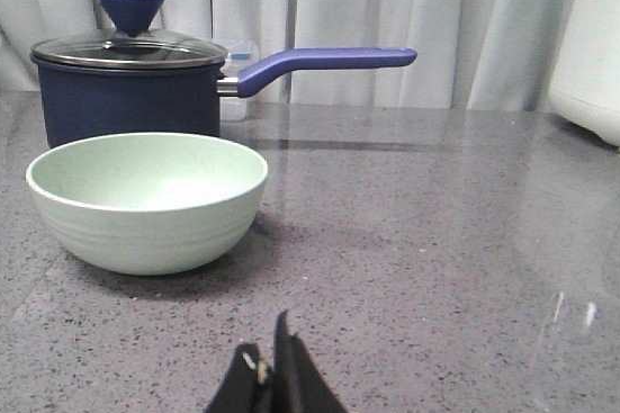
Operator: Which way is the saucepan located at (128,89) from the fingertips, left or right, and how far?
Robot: For the saucepan located at (128,89): 10.9cm to the left.
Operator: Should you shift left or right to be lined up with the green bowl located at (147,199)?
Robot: Left!
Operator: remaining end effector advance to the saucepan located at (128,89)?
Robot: That'd be 34.7cm.
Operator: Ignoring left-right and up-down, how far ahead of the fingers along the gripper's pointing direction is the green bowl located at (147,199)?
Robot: Close to 26.6cm.
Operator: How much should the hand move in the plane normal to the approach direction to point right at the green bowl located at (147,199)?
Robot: To center the green bowl located at (147,199) on the tool axis, the gripper moves 8.3cm to the left and 4.2cm down.
